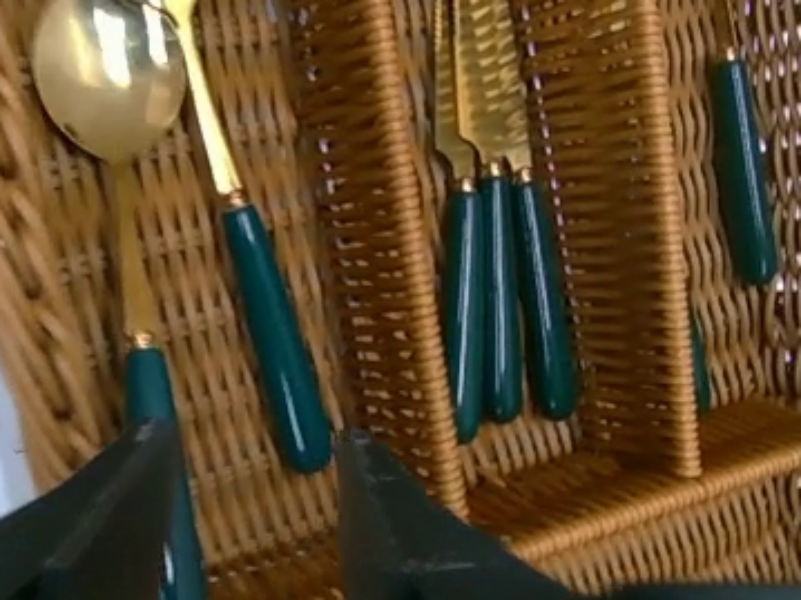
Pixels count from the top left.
How far must I translate sideways so my jaws align with the fork seen at (744, 177)?
A) 172 mm to the right
B) 172 mm to the left
Answer:
A)
What's the depth of the fork seen at (744, 177) in this frame?
A) 42 mm
B) 83 mm
C) 317 mm
D) 162 mm
Answer:
C)
